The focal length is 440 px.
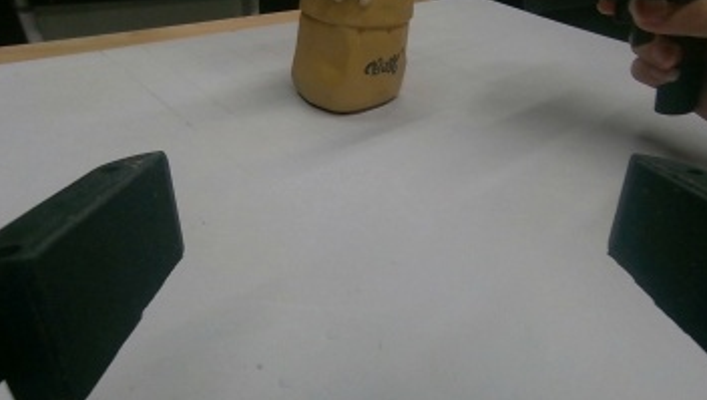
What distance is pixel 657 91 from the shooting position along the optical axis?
28.3 cm

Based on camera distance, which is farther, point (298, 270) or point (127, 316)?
point (298, 270)

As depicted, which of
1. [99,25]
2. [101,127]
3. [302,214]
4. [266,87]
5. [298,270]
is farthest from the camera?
[99,25]

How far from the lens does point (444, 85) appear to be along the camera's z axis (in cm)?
37.0

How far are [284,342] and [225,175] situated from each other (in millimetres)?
111

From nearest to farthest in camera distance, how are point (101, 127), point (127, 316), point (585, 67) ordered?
point (127, 316) → point (101, 127) → point (585, 67)

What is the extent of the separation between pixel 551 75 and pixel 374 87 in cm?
21.3

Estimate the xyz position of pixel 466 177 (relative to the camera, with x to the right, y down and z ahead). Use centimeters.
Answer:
(6.8, -1.3, 25.6)

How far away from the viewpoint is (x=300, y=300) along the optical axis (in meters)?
0.18

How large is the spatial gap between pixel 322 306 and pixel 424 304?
0.04m

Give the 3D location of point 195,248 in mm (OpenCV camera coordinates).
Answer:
(-69, 21, 194)

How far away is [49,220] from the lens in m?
0.06

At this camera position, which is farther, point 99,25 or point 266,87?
point 99,25

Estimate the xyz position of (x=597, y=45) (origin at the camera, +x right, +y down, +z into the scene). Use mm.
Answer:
(297, -188, 512)

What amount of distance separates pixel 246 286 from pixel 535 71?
36.5 cm

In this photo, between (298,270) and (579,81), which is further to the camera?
(579,81)

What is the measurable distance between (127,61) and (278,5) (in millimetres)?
1669

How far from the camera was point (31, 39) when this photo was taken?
4.515 ft

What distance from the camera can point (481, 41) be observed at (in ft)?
1.58

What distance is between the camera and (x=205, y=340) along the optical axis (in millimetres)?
158

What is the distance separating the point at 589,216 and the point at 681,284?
180 mm

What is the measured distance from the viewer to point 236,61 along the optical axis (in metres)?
0.37

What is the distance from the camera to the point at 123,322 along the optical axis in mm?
72
